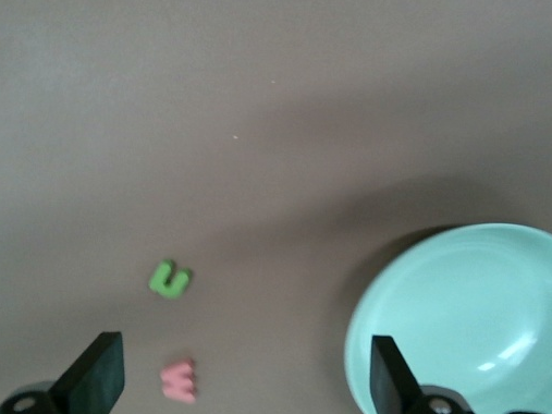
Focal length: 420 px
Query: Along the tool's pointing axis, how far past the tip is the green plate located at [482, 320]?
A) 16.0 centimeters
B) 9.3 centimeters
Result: A
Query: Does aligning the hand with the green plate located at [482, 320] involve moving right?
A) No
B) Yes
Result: B
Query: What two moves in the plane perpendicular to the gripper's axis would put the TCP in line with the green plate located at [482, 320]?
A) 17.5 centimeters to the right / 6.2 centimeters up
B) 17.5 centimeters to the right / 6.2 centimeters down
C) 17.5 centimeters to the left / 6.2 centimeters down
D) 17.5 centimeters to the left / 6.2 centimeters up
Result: B
